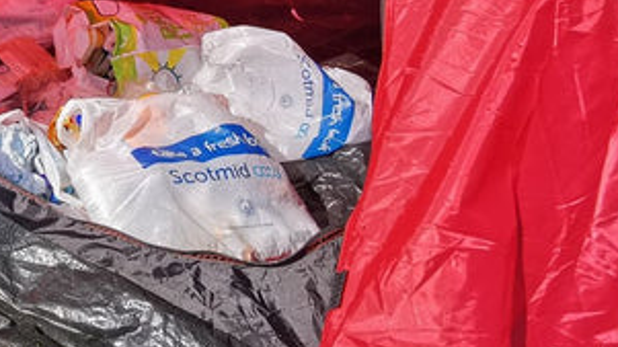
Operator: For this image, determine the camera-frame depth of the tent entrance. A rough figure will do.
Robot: 1303 mm
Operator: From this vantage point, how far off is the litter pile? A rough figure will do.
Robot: 1503 mm
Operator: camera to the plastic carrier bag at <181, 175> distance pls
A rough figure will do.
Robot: 1414 mm
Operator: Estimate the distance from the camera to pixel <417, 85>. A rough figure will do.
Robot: 1175 mm
